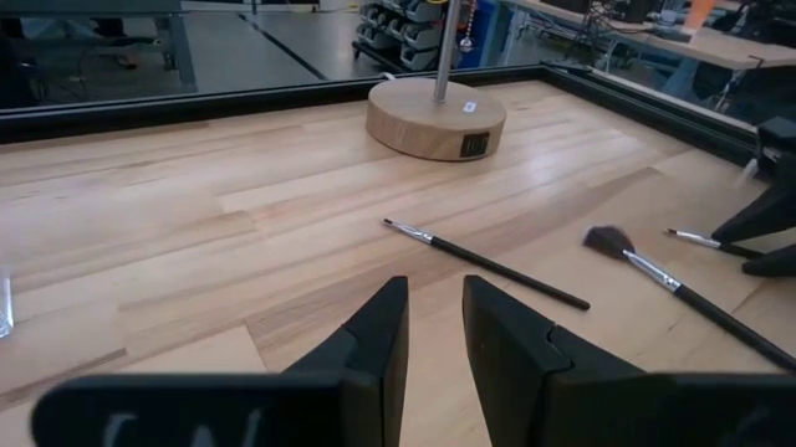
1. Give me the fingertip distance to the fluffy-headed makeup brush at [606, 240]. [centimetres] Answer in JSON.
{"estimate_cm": 23}
